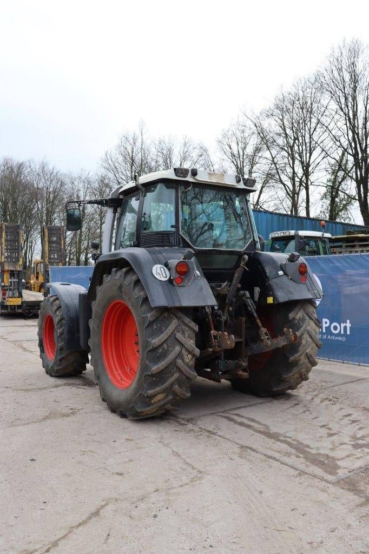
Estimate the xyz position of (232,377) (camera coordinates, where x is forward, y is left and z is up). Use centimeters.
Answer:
(489, -53, -110)

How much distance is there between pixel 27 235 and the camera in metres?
36.6

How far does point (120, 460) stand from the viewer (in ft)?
11.3

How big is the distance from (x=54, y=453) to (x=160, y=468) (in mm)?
926

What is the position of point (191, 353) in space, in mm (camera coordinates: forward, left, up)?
(4070, -67, -693)

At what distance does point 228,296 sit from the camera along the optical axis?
4676mm

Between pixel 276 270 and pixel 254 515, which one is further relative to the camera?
pixel 276 270

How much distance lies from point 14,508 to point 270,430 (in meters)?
2.22

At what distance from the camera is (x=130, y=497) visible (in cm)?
286

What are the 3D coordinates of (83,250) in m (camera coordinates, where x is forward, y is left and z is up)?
(35.81, 8.14, 2.10)

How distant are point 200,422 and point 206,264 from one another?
1613mm

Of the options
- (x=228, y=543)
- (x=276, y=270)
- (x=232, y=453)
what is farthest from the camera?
(x=276, y=270)

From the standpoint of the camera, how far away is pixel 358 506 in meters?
2.74

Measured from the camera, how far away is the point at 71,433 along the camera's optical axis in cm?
405

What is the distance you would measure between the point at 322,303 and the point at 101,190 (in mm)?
26703

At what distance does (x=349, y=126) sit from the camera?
24219 mm

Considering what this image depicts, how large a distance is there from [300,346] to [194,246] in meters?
1.53

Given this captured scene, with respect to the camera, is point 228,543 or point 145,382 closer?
point 228,543

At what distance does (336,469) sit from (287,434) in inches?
27.7

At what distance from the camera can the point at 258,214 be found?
51.6 feet

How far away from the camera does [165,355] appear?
157 inches

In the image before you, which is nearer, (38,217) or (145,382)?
(145,382)

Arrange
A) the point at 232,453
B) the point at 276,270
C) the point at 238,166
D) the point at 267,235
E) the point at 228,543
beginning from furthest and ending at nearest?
the point at 238,166, the point at 267,235, the point at 276,270, the point at 232,453, the point at 228,543
